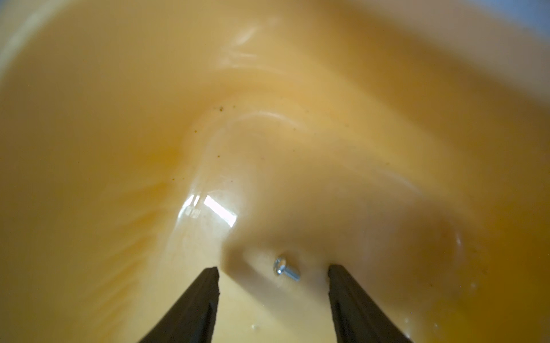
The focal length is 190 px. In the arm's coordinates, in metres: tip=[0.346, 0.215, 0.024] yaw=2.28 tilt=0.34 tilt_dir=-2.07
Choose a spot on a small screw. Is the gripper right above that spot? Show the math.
Small screw: at (281, 268)
Going straight down, the gripper lands at: (275, 265)
Error right in the picture ≈ 0.004 m
Error up in the picture ≈ -0.001 m
Picture right, in the arm's axes = (cos(yaw), sin(yaw)) = (cos(2.28), sin(2.28)) = (-0.651, 0.759)
Picture up, in the arm's axes = (-sin(yaw), cos(yaw)) = (-0.759, -0.651)
Move = error right × picture right + error up × picture up = 0.004 × (-0.651, 0.759) + (-0.001) × (-0.759, -0.651) = (-0.002, 0.004) m
Goal = tip + move = (0.346, 0.215) + (-0.002, 0.004) = (0.344, 0.219) m
Length of the move = √((-0.002)² + 0.004²) = 0.004 m
Lined up (within 0.02 m)? 0.004 < 0.02, so yes
